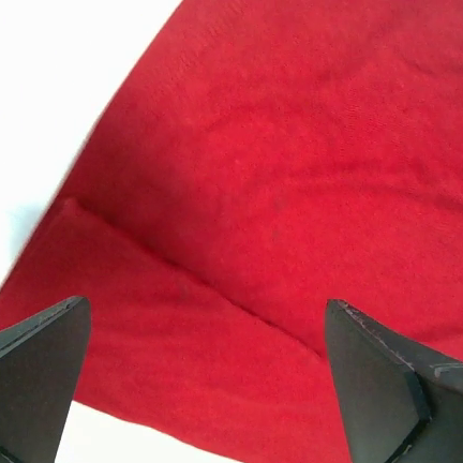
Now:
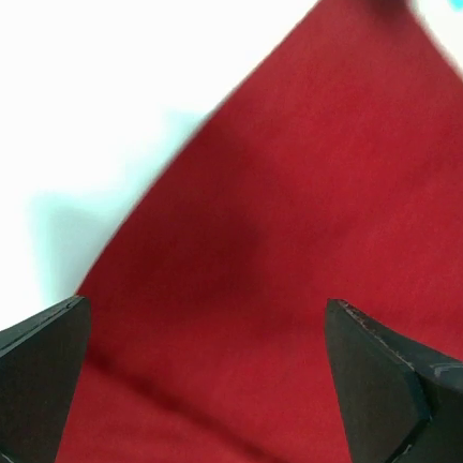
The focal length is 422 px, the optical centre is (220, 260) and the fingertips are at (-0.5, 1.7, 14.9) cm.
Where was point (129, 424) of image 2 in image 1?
[133, 289]
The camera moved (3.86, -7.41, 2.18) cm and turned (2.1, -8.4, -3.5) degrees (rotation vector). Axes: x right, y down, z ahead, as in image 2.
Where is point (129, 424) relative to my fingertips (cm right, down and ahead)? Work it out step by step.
Same point in image 1: (133, 289)
Lens distortion: small
Without the rotation = (133, 289) rotated by (-2.1, 8.4, 3.5) degrees = (194, 300)
Parallax in y = 300 − 424 = -124 px
Pixels from centre = 300 − 260 = 40 px
Depth = (focal length × move down − pixels from centre × move ahead) ÷ parallax = (422 × (-7.41) − 40 × 2.18) ÷ (-124) = (-3127.02 − 87.2) ÷ (-124) = -3214.22 ÷ (-124) = 25.9 cm
Right of the camera = (x − centre x) × depth ÷ focal length = (129 − 220) × 25.9 ÷ 422 = -5.6 cm
Down from the camera = (y − centre y) × depth ÷ focal length = (424 − 260) × 25.9 ÷ 422 = 10.1 cm
Offset = (right, down, depth) − fingertips = (-5.6, 10.1, 25.9) − (-0.5, 1.7, 14.9) = (-5.1, 8.4, 11.0) cm
Between the fingers? no
